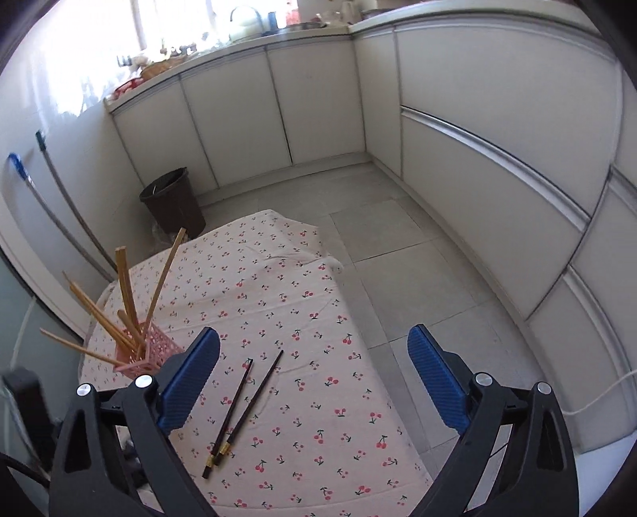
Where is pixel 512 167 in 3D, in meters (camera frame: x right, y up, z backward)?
(0.430, 0.207, -0.370)

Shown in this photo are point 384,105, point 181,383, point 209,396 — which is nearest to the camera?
point 181,383

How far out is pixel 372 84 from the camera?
2.738 feet

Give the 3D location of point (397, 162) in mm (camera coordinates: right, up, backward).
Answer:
(349, 420, -930)

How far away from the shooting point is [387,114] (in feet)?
2.73

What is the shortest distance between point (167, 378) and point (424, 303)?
67.8cm

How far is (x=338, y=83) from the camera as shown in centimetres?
92.8

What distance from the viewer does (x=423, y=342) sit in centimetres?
9.6

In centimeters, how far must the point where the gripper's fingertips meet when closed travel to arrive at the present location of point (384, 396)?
21.8

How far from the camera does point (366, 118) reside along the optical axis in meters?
1.04

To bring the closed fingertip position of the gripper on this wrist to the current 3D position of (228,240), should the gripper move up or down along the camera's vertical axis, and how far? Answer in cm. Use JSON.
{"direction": "up", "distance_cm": 8.8}

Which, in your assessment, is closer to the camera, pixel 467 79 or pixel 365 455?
pixel 365 455

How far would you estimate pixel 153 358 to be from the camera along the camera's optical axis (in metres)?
0.26

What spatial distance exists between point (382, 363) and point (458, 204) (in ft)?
1.68

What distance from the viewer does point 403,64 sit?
1.874 ft

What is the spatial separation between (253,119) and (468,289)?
1.12m

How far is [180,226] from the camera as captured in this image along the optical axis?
97.5 cm

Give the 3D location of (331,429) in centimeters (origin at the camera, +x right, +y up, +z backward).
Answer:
(2.1, -20.4, -24.9)

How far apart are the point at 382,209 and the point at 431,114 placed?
0.45 m

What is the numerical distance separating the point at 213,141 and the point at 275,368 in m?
1.08

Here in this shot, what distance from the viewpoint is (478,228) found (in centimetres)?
57.5

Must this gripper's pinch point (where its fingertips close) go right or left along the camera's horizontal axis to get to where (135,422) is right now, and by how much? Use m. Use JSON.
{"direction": "left", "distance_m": 0.052}

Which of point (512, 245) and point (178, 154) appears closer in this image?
point (512, 245)

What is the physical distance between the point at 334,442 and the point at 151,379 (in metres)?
0.26

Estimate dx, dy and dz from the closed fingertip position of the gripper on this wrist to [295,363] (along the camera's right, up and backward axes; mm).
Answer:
(-27, -104, -193)

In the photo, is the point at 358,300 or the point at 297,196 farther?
the point at 297,196

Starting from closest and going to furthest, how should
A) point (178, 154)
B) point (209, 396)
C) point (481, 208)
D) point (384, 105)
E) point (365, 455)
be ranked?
point (365, 455) → point (209, 396) → point (481, 208) → point (384, 105) → point (178, 154)
